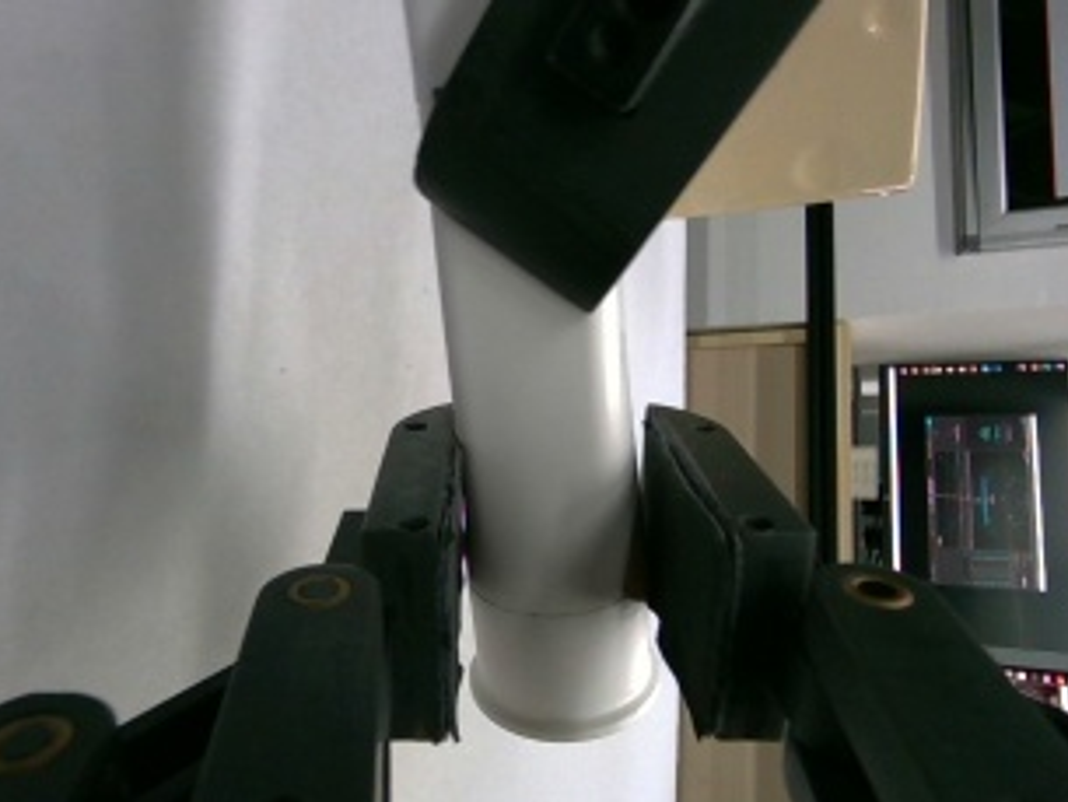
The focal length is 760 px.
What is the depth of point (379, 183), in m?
0.15
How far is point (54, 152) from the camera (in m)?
0.09
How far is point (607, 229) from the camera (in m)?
0.07
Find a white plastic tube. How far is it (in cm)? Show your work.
Position in the image: (537, 379)
Opposite edges: (468, 478), (632, 465)
Span in pixels = sqrt((632 - 468)**2 + (478 - 465)**2) = 165 px
Physical span ~ 1.8 cm
Depth = focal length * physical span / span in pixels = 760 * 1.8 / 165 = 8.3 cm
